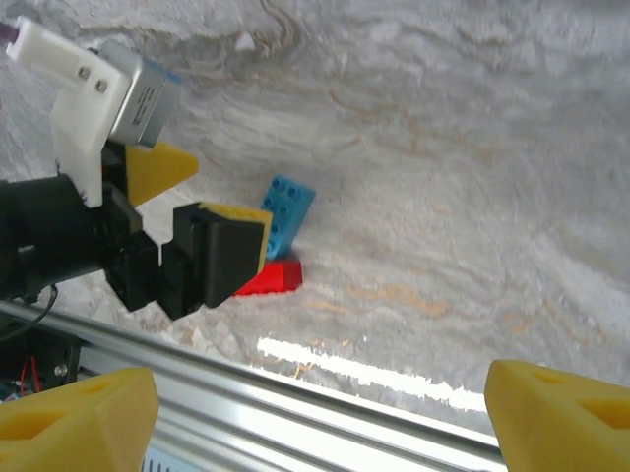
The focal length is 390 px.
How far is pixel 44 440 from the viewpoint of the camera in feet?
0.197

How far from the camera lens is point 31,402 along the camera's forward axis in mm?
72

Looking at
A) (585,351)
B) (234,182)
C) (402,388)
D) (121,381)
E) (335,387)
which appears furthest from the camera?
(234,182)

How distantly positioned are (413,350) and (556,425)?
0.218 meters

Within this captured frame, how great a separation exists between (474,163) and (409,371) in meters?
0.155

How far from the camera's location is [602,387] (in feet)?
0.240

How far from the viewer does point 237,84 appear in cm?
35.6

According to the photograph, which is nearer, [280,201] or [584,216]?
[584,216]

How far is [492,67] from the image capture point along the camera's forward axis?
26.6 centimetres

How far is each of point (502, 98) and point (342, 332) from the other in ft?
0.674

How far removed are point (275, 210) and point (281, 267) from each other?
4.8cm

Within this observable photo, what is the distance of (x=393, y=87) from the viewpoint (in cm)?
29.5

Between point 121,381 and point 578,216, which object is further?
point 578,216

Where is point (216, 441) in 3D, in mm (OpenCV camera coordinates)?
(-91, 186, 346)

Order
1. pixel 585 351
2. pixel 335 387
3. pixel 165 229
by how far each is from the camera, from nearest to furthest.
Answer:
pixel 585 351
pixel 335 387
pixel 165 229

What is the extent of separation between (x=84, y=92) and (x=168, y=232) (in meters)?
0.214

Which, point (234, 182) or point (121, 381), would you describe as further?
point (234, 182)

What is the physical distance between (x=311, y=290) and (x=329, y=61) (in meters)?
0.190

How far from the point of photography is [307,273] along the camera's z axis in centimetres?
31.6

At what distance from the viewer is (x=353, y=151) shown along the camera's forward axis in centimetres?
30.5

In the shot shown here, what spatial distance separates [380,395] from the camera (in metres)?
0.287

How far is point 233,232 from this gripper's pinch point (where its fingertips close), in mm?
127

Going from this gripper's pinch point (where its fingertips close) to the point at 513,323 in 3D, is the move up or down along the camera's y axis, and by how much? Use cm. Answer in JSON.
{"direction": "down", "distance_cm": 2.2}

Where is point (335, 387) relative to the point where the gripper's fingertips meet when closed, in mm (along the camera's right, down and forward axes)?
(14, 84, 209)

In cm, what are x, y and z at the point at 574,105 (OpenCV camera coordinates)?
(16.6, -8.4, 24.5)

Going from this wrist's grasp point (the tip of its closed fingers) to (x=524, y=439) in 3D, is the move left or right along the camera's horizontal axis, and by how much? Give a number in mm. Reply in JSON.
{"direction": "right", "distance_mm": 42}

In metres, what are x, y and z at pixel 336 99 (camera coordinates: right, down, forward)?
(0.016, -0.112, 0.314)
